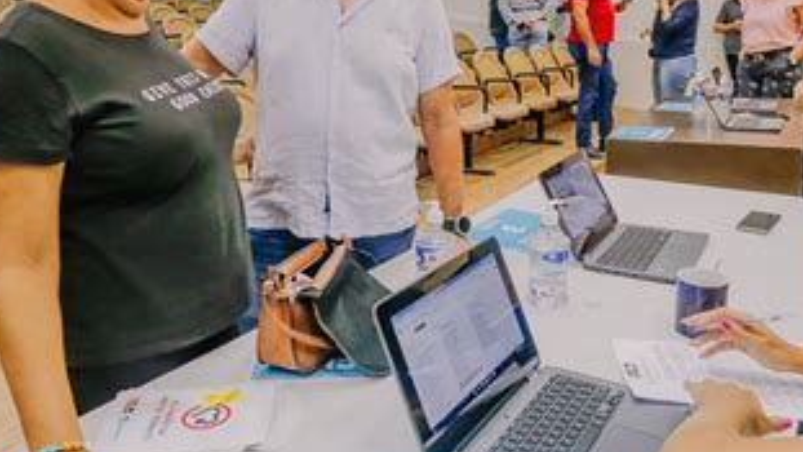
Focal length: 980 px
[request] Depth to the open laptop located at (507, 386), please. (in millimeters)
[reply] Its depth is about 1190 mm.
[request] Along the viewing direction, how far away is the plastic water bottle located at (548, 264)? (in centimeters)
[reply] It's about 150.8 cm away.
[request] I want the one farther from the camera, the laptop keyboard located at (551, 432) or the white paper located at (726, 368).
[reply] The white paper, by depth.
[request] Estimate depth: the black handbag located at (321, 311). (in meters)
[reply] 1.226 m or so.
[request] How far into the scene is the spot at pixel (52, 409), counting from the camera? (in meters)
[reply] The camera is 0.999 m from the spot at pixel (52, 409).
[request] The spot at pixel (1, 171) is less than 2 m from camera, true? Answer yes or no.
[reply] Yes.
